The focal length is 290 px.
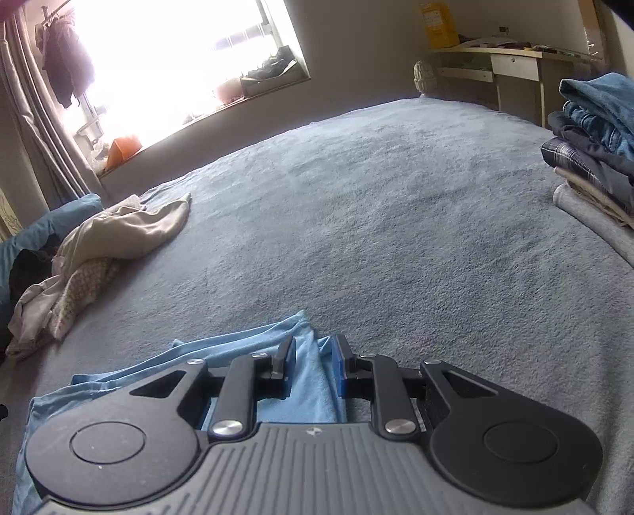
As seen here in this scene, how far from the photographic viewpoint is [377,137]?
585 millimetres

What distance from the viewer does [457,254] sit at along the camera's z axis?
0.265 m

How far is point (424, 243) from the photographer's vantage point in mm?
290

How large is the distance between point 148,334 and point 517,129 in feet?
2.565

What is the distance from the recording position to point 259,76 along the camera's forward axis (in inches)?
57.76

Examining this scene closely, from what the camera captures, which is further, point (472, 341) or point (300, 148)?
point (300, 148)

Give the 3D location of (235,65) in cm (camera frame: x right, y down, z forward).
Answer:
(-59.4, -156.0, 177.7)

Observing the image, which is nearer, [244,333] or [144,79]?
[244,333]

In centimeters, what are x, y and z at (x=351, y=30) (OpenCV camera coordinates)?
(19.6, -128.2, 117.6)

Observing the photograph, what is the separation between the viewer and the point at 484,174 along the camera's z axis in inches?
14.11

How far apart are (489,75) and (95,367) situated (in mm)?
1631

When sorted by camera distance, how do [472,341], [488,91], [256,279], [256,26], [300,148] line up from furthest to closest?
[256,26], [488,91], [300,148], [256,279], [472,341]

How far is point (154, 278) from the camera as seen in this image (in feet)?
1.374

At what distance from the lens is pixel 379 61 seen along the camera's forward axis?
1.283 meters

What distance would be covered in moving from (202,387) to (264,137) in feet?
5.362

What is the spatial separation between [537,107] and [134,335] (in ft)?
4.882

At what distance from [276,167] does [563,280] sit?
571 mm

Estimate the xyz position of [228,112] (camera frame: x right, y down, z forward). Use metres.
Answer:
(-0.470, -0.873, 1.406)

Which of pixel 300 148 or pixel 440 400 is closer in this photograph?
pixel 440 400

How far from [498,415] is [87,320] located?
0.557m

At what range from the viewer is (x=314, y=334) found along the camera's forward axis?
0.818 feet

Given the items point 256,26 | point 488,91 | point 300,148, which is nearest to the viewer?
point 300,148

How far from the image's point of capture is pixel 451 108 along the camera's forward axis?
683 mm
